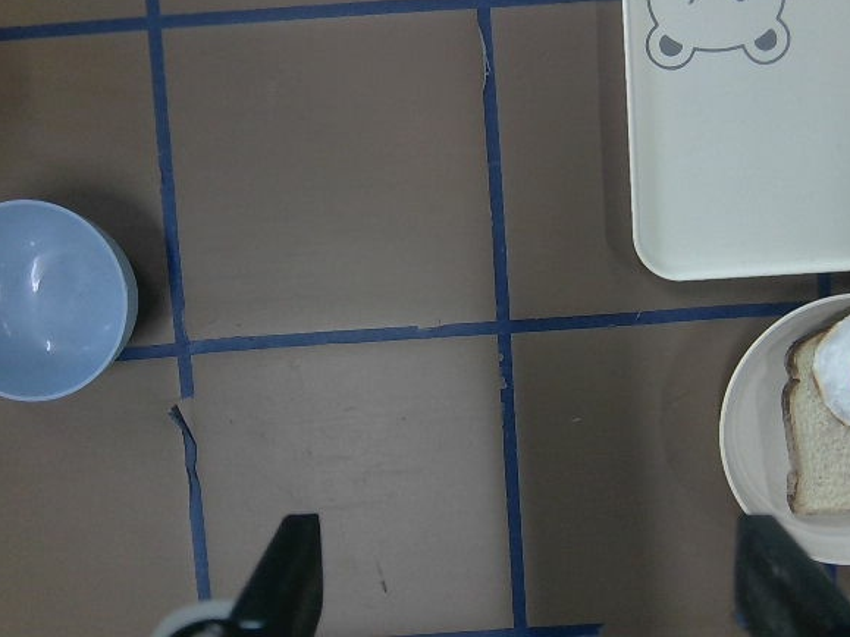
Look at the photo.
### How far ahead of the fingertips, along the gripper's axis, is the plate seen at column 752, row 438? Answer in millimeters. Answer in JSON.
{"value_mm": 338}

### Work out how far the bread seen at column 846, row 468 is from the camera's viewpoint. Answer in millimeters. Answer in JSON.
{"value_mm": 492}

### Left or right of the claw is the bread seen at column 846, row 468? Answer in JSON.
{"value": "right"}

